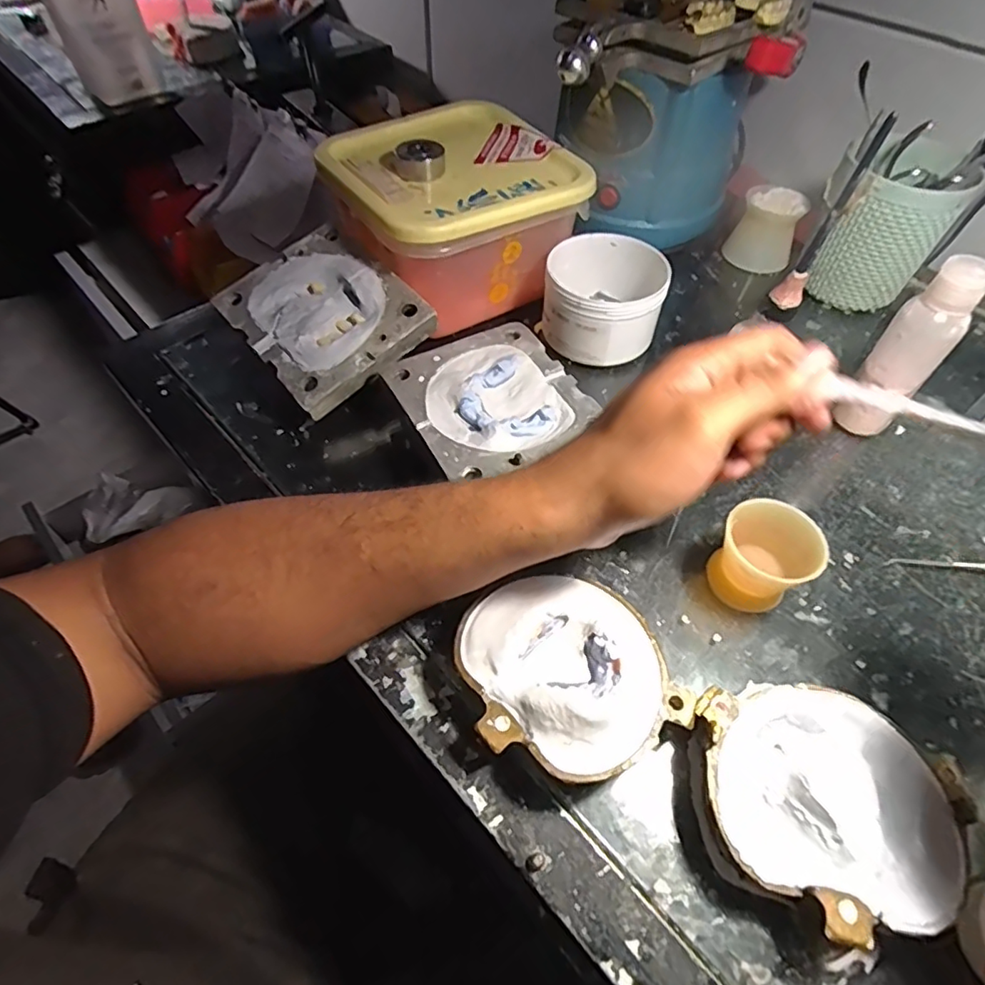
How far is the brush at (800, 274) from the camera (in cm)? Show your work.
Opposite edges: (897, 117), (775, 307)
Real size parallel to the image plane ≈ 12.7 cm
Size in pixels = √((897 - 775)² + (307 - 117)²) = 226 px
Focal length ≈ 570 px
Depth = focal length · real size / size in pixels = 570 · 12.7 / 226 = 32.0 cm
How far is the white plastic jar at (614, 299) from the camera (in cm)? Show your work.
Opposite edges: (606, 233), (606, 367)
Real size parallel to the image plane ≈ 10.6 cm
Size in pixels = 367 - 233 = 134 px
Depth = focal length · real size / size in pixels = 570 · 10.6 / 134 = 45.1 cm
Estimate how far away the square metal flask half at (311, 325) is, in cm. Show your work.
Opposite edges: (278, 379), (406, 284)
Real size parallel to the image plane ≈ 11.5 cm
Size in pixels = √((406 - 278)² + (379 - 284)²) = 159 px
Depth = focal length · real size / size in pixels = 570 · 11.5 / 159 = 41.2 cm
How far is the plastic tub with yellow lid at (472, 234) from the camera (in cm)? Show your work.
Opposite edges: (351, 250), (588, 163)
Real size parallel to the image plane ≈ 20.7 cm
Size in pixels = √((588 - 351)² + (250 - 163)²) = 252 px
Depth = focal length · real size / size in pixels = 570 · 20.7 / 252 = 46.8 cm
